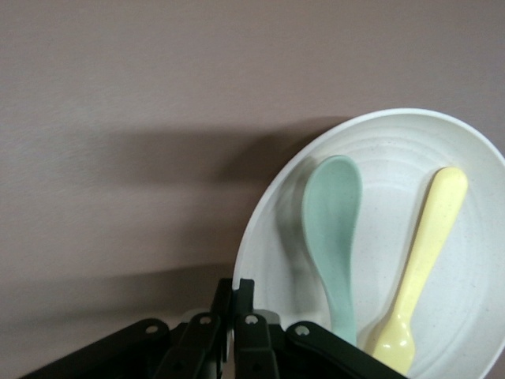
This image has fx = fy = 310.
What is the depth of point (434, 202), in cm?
19.4
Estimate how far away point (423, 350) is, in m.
0.211
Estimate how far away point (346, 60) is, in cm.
18.2
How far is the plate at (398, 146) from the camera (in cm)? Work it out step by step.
Actual size ≈ 14.4 cm
Opposite edges: (358, 328), (443, 114)
Size in the image = √((443 − 358)² + (328 − 114)²) = 230 px
Distance = focal length × actual size / size in the image = 310 × 14.4 / 230 = 19.4 cm
